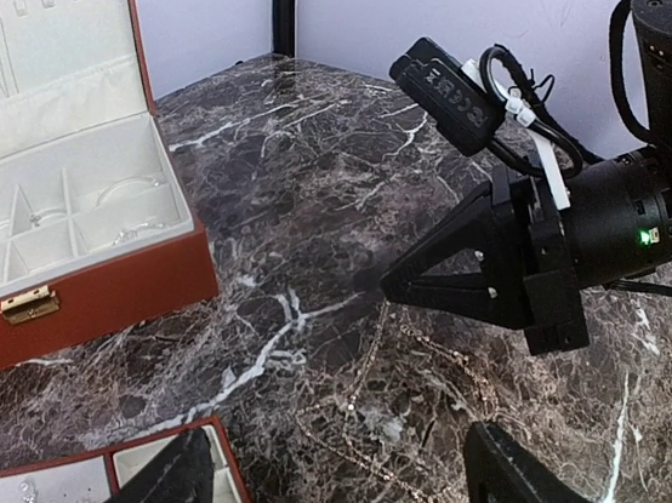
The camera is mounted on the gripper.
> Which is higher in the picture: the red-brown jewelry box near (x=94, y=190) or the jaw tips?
the red-brown jewelry box near (x=94, y=190)
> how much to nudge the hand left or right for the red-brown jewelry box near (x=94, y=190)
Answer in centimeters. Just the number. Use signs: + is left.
22.1
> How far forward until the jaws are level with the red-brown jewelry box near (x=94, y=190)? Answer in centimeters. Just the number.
26.0
